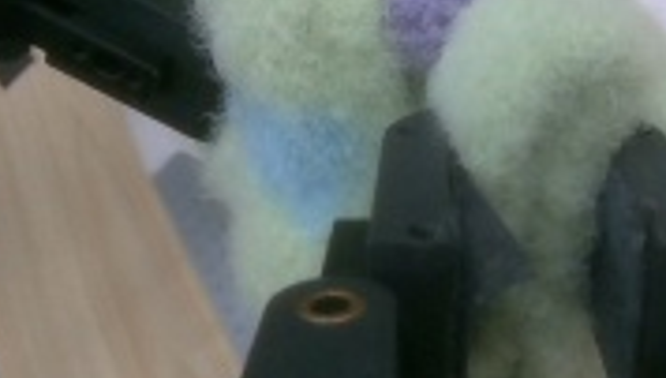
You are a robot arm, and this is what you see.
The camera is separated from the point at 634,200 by 7.6 centimeters.
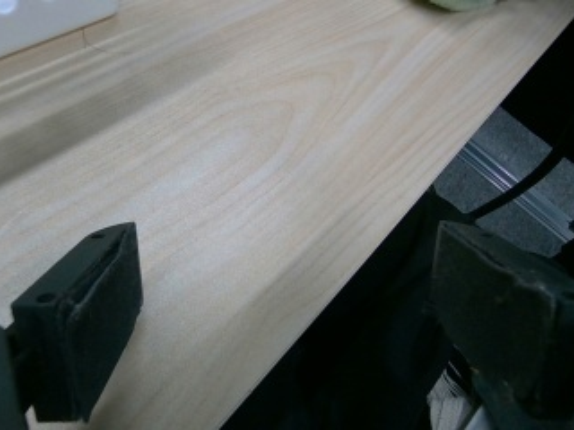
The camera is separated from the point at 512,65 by 23.2 centimeters.
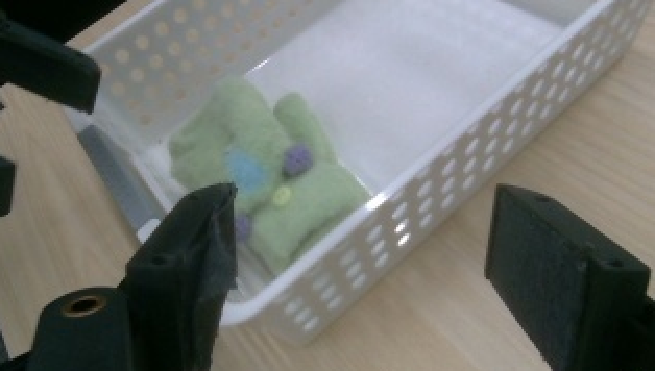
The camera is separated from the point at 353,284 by 21.2 centimeters.
